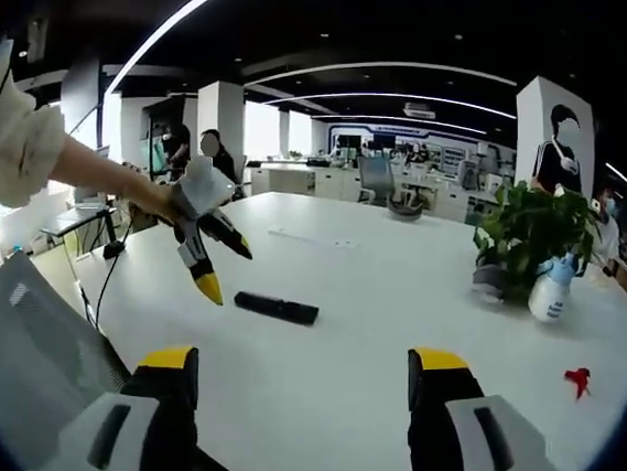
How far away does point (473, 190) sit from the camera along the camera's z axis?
2.658m

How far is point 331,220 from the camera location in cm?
88.1

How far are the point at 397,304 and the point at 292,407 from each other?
270 mm

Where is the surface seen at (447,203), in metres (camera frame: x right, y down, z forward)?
(1.570, -0.385, 2.362)

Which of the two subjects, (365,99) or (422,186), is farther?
(365,99)

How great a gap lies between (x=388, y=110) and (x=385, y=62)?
103.29 inches

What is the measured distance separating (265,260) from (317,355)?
1.022 feet

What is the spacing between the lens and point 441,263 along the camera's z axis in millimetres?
562

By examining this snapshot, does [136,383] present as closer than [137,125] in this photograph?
Yes

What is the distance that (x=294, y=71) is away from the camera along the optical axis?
3629 mm

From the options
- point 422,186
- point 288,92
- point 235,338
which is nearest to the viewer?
point 235,338

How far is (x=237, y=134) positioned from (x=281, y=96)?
178.0 centimetres

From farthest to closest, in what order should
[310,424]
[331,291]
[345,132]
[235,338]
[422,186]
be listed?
[345,132]
[422,186]
[331,291]
[235,338]
[310,424]

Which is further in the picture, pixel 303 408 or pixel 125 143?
pixel 125 143

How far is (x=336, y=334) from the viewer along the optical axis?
1.078 feet

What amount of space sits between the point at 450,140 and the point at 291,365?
6.461 metres

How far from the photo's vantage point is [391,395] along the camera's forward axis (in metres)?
0.221

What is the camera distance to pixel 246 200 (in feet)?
3.954

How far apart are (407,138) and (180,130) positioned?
17.327 ft

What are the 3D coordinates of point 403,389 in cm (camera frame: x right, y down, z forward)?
(11.6, 19.1, 22.7)

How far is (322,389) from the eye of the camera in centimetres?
23.4

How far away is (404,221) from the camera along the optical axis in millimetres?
916

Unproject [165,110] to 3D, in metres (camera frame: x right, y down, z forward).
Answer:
(-1.298, -1.138, 1.537)
